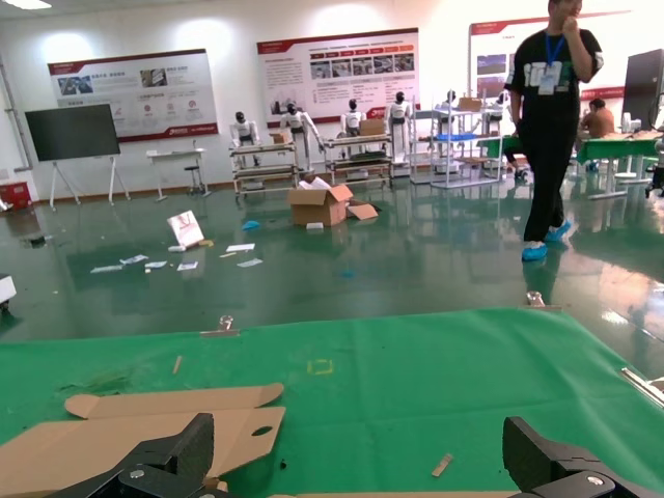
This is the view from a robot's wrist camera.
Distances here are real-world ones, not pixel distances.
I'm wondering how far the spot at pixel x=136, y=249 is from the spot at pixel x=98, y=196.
3.01m

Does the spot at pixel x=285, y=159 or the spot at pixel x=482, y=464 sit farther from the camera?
The spot at pixel x=285, y=159

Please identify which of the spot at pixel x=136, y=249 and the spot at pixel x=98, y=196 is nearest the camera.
The spot at pixel x=136, y=249

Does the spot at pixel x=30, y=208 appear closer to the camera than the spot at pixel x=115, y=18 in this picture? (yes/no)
No

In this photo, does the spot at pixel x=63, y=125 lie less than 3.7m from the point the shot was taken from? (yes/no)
No

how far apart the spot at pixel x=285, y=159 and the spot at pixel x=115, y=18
2.91m

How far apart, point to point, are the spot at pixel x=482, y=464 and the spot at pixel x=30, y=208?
7.75m

